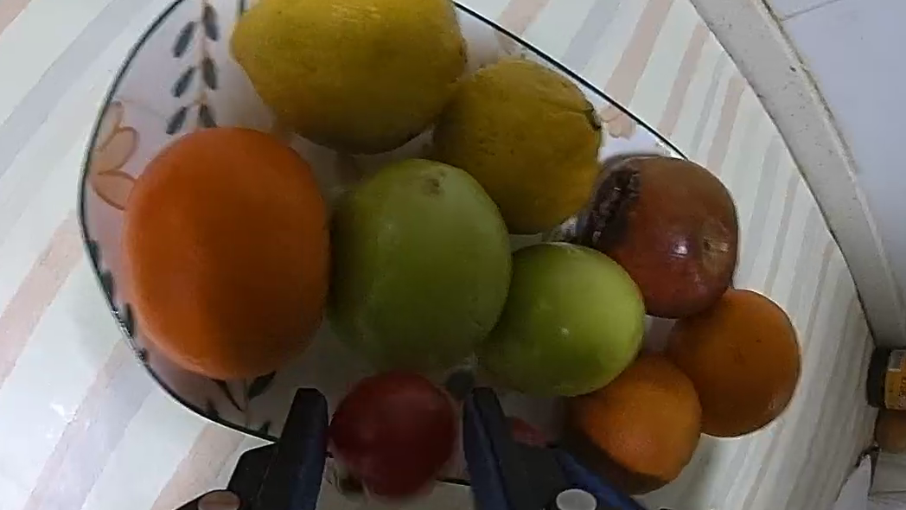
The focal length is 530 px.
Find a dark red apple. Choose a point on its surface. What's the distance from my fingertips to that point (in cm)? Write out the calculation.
Where the fingertips would meet: at (390, 402), depth ≈ 13.1 cm
Dark red apple: at (394, 427), depth ≈ 12.2 cm
Forward = object depth - fingertip depth = 12.2 - 13.1 = -0.9 cm
Right of the fingertips ≈ 0.1 cm
Down from the fingertips ≈ 0.4 cm
Total distance = √(forward² + right² + down²) = √((-0.9)² + 0.1² + 0.4²) = 1.0 cm
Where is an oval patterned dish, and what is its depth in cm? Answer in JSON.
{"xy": [178, 84], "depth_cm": 14.9}
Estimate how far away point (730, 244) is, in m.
0.173
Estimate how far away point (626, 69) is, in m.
0.245
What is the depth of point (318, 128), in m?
0.139
